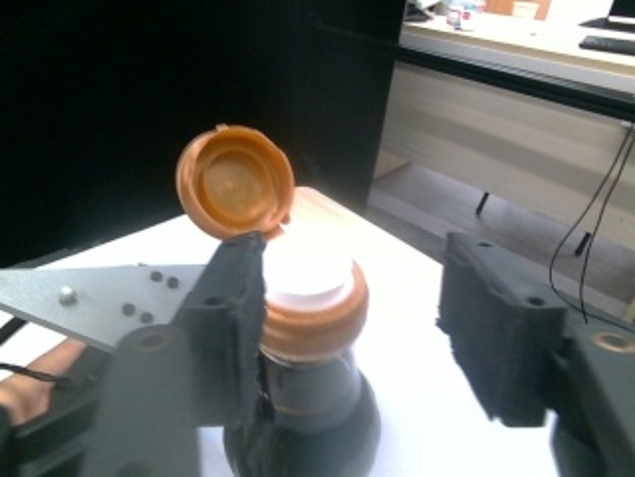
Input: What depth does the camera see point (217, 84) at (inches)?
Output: Somewhere near 50.6 in.
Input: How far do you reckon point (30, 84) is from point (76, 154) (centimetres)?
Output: About 20.3 cm.
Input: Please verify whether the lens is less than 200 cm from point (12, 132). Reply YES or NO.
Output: YES
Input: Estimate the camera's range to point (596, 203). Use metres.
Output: Approximately 1.279 m.
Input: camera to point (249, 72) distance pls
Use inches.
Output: Maybe 52.2 in.
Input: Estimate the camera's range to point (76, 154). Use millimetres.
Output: I'd say 1154 mm.
